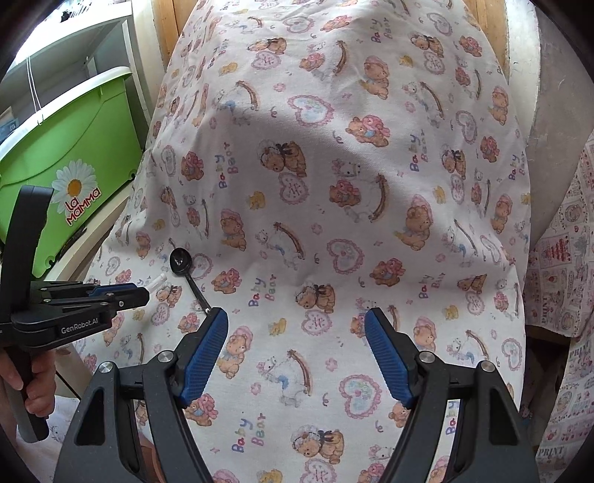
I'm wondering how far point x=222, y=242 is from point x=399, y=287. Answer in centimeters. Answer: Estimated: 18.0 cm.
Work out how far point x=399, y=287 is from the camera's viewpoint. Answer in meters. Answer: Its depth is about 0.199 m.
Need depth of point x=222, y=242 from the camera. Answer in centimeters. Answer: Its depth is about 22.6 cm.
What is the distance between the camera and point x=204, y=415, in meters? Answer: 0.137 m, roughly.
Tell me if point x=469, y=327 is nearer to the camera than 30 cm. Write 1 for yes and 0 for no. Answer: 1
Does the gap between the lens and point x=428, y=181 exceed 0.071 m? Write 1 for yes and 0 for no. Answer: 1
